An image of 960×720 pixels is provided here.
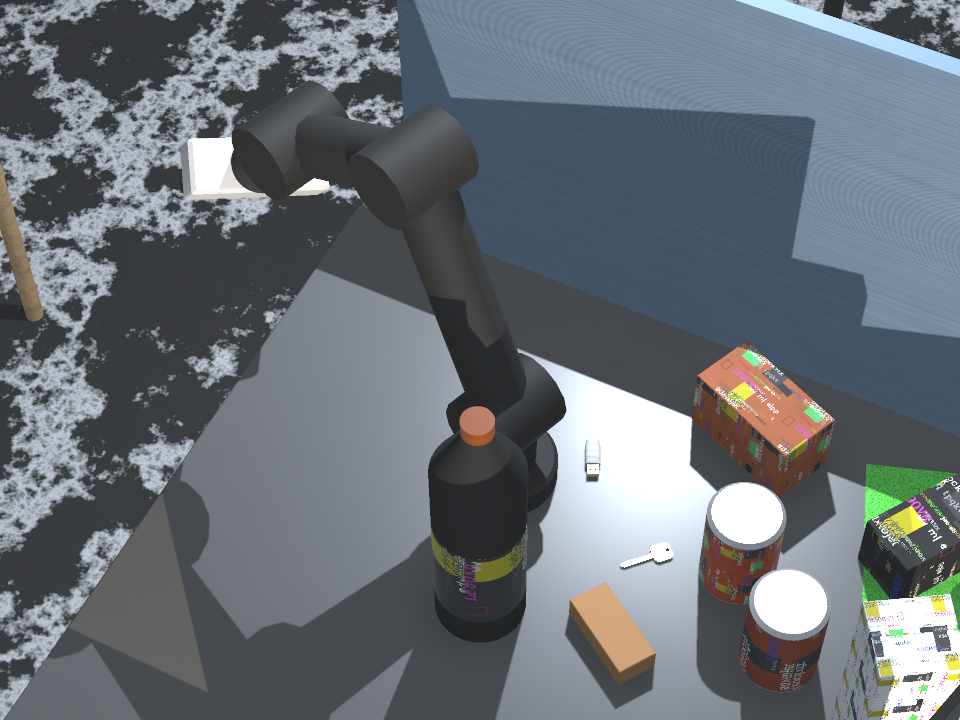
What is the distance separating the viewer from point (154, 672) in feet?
6.639

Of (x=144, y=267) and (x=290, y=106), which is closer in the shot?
(x=290, y=106)

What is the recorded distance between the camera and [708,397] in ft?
6.988

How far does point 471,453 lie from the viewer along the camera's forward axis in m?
1.825

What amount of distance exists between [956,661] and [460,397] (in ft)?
1.746

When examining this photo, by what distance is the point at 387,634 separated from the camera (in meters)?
2.045

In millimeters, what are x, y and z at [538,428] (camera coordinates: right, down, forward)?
(56, 65, 2040)

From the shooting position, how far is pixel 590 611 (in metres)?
2.028

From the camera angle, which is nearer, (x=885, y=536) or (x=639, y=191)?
(x=885, y=536)

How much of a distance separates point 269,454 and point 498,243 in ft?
1.569

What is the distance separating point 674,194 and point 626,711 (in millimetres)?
591

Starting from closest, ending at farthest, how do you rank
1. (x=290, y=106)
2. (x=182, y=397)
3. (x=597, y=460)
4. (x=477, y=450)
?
(x=477, y=450)
(x=290, y=106)
(x=597, y=460)
(x=182, y=397)

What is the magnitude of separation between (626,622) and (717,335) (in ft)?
1.727

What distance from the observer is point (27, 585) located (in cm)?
314.5

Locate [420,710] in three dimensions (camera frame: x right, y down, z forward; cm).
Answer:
(-5.5, 32.7, 199.8)

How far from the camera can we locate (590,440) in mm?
2162

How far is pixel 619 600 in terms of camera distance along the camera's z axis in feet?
6.773
